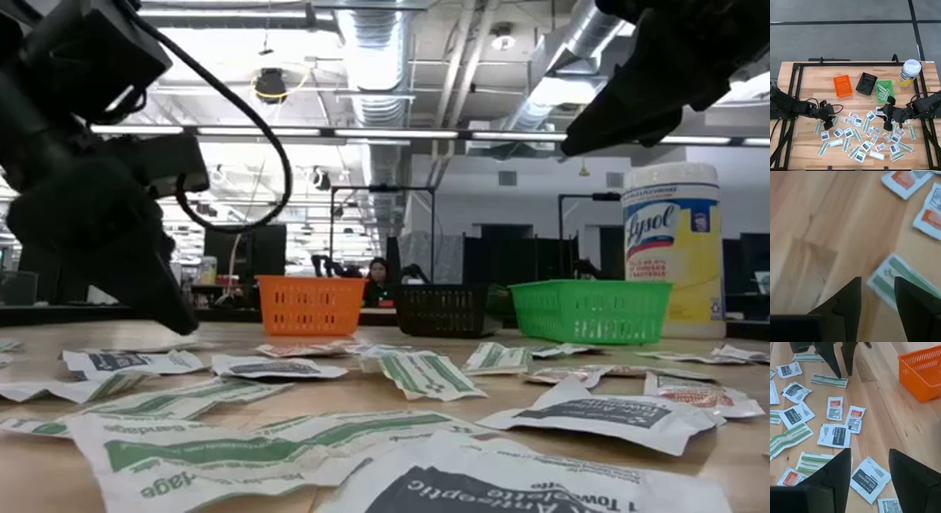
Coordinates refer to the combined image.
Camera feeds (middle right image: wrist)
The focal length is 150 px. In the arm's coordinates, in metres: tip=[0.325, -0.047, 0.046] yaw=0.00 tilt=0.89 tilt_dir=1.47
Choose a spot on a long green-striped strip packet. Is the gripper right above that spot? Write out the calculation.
Long green-striped strip packet: at (906, 271)
Spot straight below the gripper: (876, 289)
Gap right in the image: about 0.024 m
Gap up in the image: about 0.015 m
Image right, in the arm's axes = (cos(yaw), sin(yaw)) = (cos(0.00), sin(0.00)) = (1.000, 0.000)
Image up, in the arm's axes = (-sin(yaw), cos(yaw)) = (0.000, 1.000)
Move = gap right * image right + gap up * image up = 0.024 * (1.000, 0.000) + 0.015 * (0.000, 1.000) = (0.024, 0.015) m
Target = tip + move = (0.325, -0.047) + (0.024, 0.015) = (0.349, -0.032) m
Distance to move = sqrt(0.024^2 + 0.015^2) = 0.028 m
Lined up (within 0.02 m)? 0.028 >= 0.02, so no
